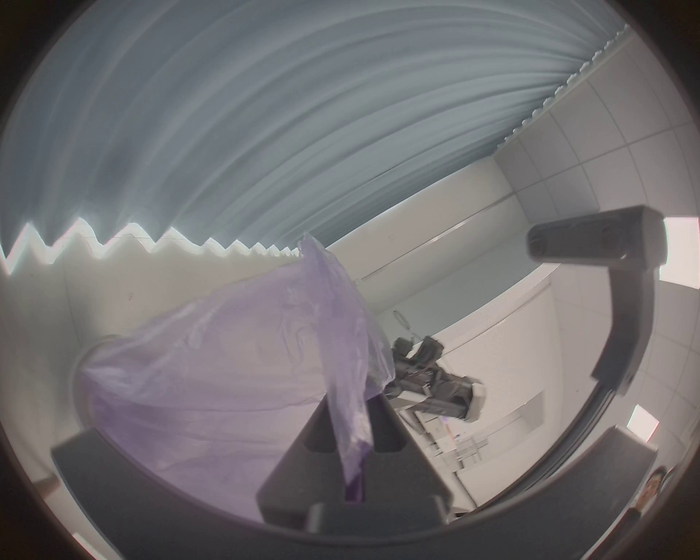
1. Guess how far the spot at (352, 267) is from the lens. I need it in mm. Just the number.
2199
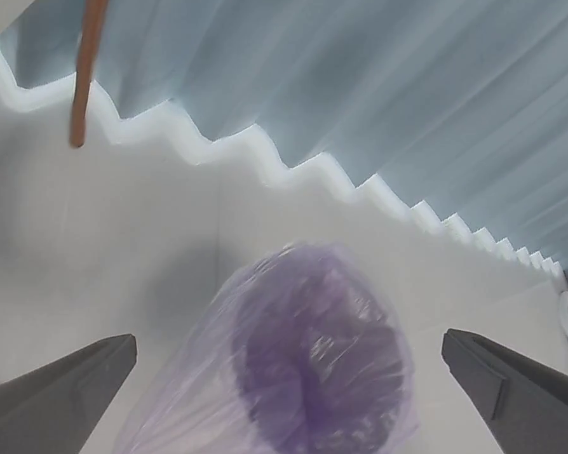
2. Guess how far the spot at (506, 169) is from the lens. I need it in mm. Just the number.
835
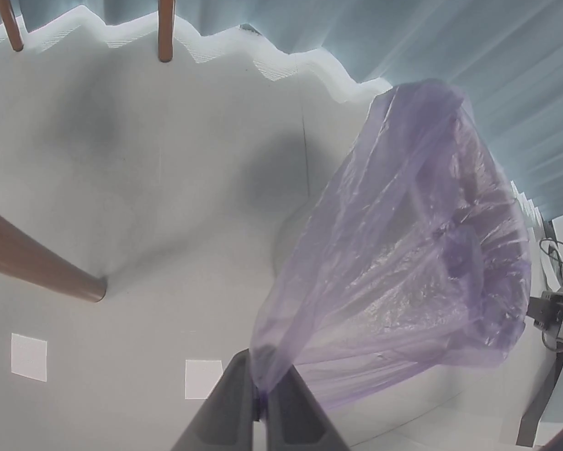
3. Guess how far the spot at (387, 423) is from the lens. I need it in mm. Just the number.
326
